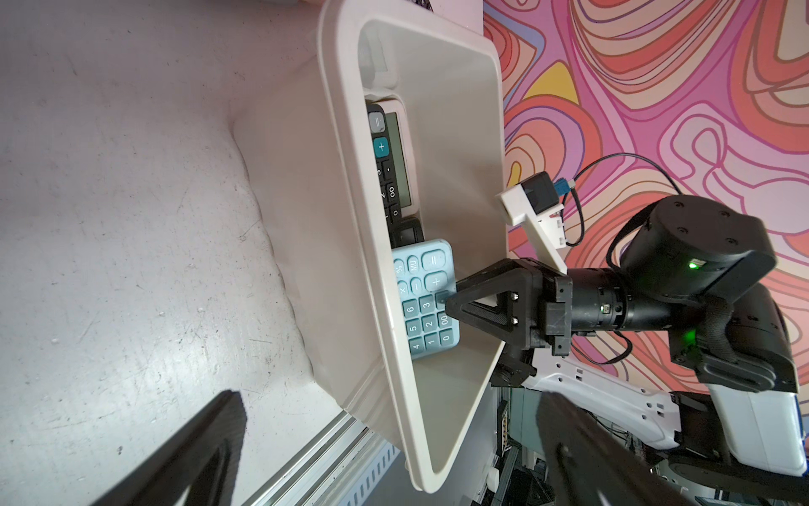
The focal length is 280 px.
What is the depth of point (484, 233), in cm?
33.8
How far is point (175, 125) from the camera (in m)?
0.183
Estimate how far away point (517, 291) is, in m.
0.248
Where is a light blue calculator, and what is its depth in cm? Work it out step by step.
Pixel: (422, 260)
Edges: (419, 242), (438, 351)
Size in the image = sqrt((438 - 419)^2 + (351 - 242)^2) = 111 px
True size: about 10.2 cm
Depth = focal length * true size / size in the image = 280 * 10.2 / 111 = 25.7 cm
